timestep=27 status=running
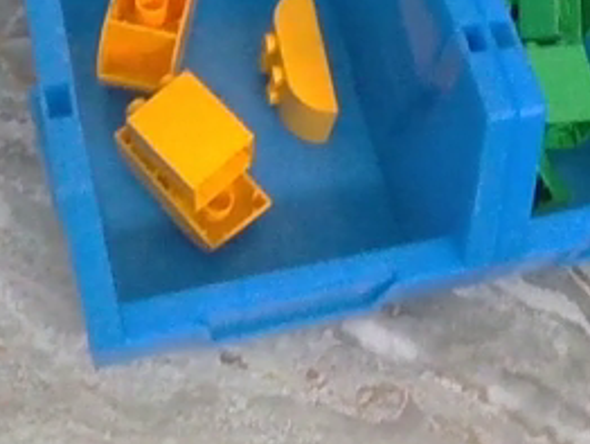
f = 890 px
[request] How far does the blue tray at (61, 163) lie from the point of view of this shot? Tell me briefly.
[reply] Estimated at 26.7 centimetres.
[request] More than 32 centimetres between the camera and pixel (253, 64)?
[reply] yes
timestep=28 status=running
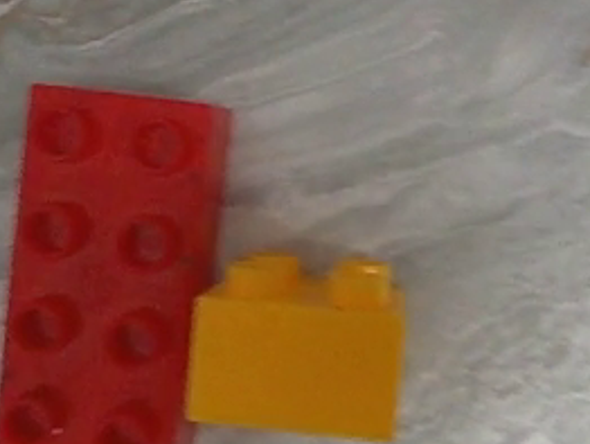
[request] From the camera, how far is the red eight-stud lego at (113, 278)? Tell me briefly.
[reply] About 14.7 centimetres from the camera.
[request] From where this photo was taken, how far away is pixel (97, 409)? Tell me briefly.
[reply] Roughly 15.0 centimetres from the viewpoint.
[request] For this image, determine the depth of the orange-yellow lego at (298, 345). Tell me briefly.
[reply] Around 13.3 centimetres.
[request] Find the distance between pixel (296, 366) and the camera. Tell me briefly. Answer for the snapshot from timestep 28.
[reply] Roughly 13.3 centimetres.
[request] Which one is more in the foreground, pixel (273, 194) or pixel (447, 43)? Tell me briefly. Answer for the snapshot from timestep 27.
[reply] pixel (447, 43)
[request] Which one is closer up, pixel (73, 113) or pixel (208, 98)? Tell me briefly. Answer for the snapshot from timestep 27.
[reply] The closer one is pixel (73, 113).
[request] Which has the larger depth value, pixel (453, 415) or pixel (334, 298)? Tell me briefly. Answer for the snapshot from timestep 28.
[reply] It's pixel (453, 415).
